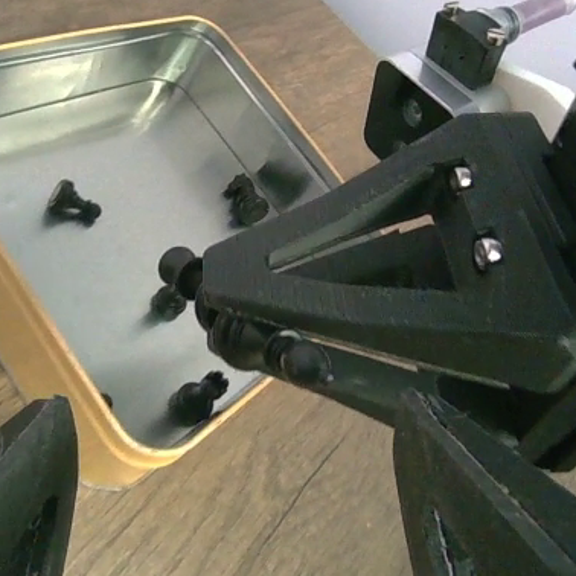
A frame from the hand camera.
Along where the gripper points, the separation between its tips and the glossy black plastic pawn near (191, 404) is 12.9 cm.
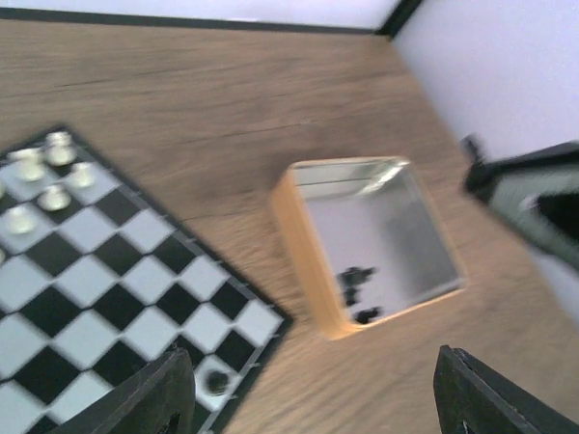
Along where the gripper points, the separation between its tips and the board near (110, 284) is 18.4 cm.
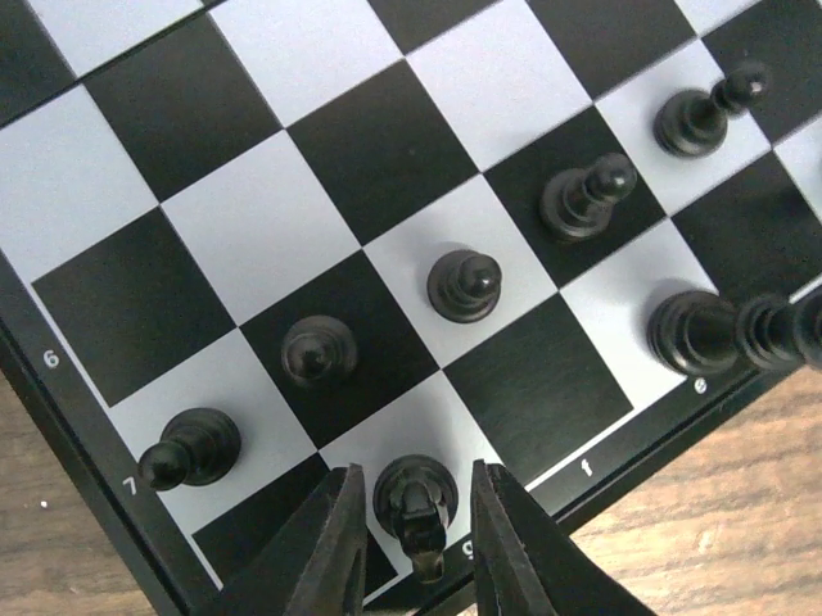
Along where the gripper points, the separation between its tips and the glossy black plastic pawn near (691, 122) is 4.4 cm.
